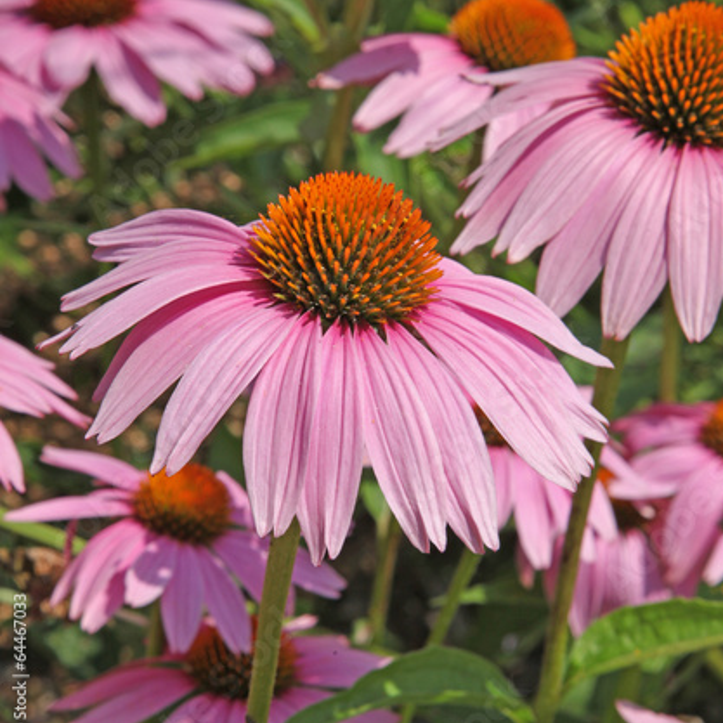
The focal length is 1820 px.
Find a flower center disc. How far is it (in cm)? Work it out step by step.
Pixel: (347, 250)
Opposite edges: (254, 226), (441, 274)
Span in the image = sqrt((441 - 254)**2 + (274 - 226)**2) = 193 px
Real span ~ 3.3 cm
Distance from the camera = focal length * real span / span in the image = 1820 * 3.3 / 193 = 31.1 cm
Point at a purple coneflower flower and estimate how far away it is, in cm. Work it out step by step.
Pixel: (333, 361)
Opposite edges: (73, 293), (599, 439)
Span in the image = sqrt((599 - 73)**2 + (439 - 293)**2) = 546 px
Real span ~ 9.0 cm
Distance from the camera = focal length * real span / span in the image = 1820 * 9.0 / 546 = 30.0 cm
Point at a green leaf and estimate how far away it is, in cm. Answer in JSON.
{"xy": [415, 689], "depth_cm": 34.2}
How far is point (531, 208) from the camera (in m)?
0.34
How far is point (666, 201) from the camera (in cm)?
33.5
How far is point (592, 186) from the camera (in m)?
0.34
